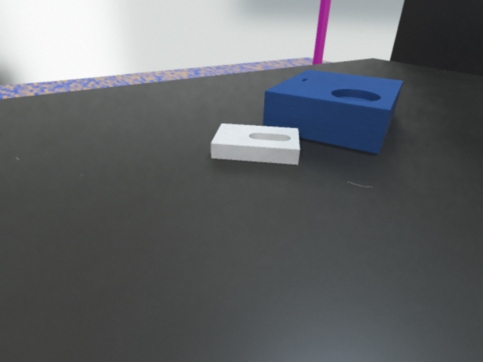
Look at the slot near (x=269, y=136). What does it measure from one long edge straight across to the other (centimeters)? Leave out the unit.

1.5

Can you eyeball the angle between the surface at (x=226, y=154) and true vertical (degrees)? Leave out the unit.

0

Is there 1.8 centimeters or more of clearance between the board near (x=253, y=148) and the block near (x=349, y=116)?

No

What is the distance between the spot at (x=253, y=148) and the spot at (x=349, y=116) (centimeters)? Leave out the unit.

8.6

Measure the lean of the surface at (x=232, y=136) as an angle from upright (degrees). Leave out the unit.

90

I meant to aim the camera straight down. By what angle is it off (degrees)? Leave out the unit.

60

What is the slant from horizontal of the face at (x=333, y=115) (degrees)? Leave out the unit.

90

